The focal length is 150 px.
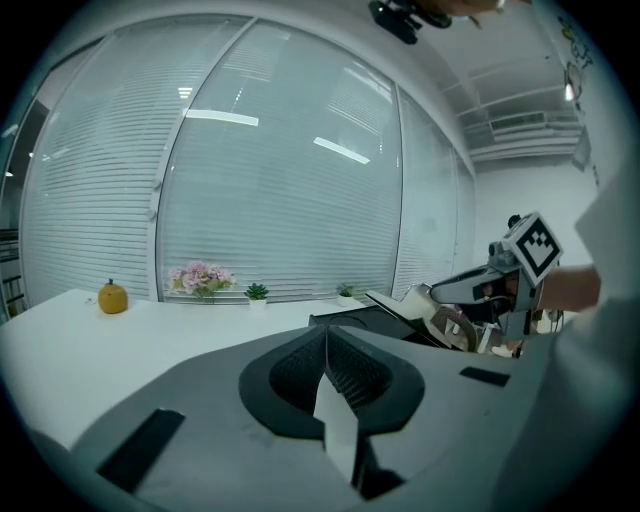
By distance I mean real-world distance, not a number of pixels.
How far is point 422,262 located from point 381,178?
2.140 feet

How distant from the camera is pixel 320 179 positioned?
1.860 feet

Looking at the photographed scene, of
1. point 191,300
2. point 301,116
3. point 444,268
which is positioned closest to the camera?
point 191,300

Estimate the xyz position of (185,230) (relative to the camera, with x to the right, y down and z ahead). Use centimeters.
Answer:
(-42.9, -7.5, 37.6)

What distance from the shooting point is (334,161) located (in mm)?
586

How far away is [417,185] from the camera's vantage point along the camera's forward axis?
861 millimetres

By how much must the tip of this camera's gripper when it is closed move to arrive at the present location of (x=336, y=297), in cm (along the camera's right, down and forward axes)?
(5.5, 13.8, 54.1)

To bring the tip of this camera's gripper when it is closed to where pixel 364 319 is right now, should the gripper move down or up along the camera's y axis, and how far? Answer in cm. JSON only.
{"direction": "down", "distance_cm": 10.2}

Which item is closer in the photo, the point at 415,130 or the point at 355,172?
the point at 355,172

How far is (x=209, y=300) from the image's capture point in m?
0.412

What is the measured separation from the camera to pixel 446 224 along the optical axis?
43.96 inches

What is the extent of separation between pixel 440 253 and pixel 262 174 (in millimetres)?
1391

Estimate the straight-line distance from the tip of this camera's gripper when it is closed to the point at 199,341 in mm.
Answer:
336

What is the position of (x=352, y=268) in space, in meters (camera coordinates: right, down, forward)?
(0.138, 0.065, 0.679)

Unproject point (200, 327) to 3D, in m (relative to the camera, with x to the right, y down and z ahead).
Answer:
(-0.302, 0.182, 0.294)

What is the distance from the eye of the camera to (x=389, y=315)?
364 mm

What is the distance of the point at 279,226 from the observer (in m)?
0.517

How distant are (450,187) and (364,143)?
1158 mm

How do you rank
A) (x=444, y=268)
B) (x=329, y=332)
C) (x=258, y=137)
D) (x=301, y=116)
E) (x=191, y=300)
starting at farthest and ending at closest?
(x=444, y=268)
(x=301, y=116)
(x=258, y=137)
(x=191, y=300)
(x=329, y=332)

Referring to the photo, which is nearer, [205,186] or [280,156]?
[205,186]

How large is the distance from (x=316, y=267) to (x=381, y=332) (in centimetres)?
36.6

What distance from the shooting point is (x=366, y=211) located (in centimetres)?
68.4

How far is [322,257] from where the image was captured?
0.606 meters

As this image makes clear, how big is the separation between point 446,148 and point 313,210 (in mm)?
1730

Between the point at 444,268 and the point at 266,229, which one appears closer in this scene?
the point at 266,229

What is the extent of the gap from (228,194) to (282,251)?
0.267 meters

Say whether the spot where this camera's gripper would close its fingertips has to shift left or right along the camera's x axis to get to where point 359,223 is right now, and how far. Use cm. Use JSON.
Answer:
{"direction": "right", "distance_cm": 16.3}
